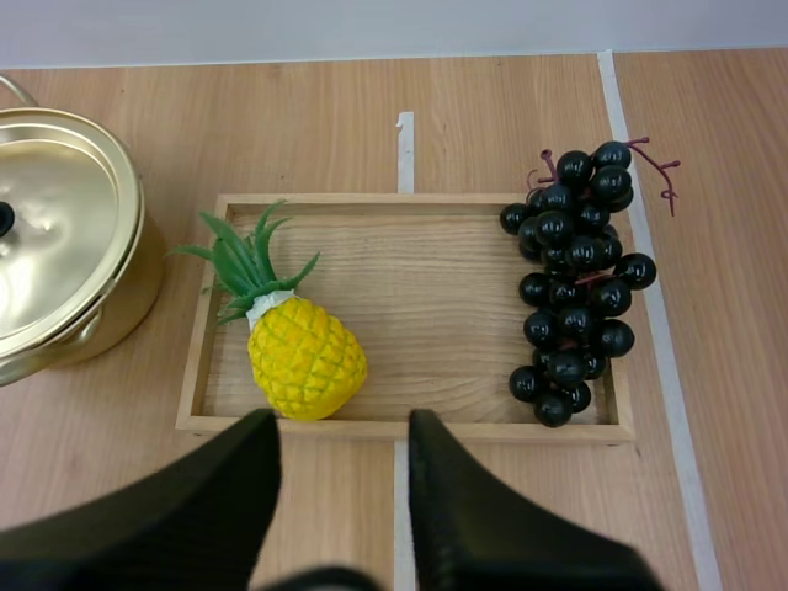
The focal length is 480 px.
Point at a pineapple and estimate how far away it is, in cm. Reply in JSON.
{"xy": [308, 357], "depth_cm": 24.3}
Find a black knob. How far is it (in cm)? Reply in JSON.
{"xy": [6, 212], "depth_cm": 26.7}
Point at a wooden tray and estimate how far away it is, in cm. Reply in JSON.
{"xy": [420, 273], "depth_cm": 32.0}
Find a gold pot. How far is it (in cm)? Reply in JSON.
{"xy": [80, 243], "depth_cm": 26.8}
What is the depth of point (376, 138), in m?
0.371
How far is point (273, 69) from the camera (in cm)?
40.2
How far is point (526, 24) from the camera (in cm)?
36.9
